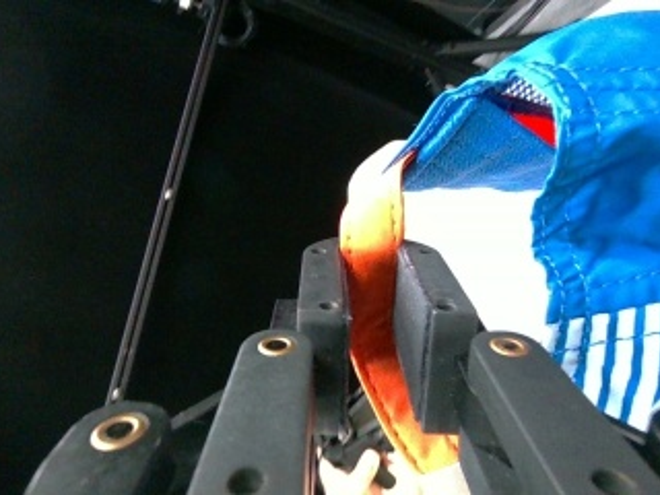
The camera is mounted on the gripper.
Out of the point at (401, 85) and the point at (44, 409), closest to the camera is the point at (44, 409).
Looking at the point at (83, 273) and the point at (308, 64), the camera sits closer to the point at (83, 273).
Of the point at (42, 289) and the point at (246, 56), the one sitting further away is the point at (246, 56).
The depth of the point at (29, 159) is 115.8 cm.
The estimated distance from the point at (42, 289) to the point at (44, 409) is 29.9 cm.
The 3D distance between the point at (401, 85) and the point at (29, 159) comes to 122.4 cm.
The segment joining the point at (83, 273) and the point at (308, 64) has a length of 96.5 cm.
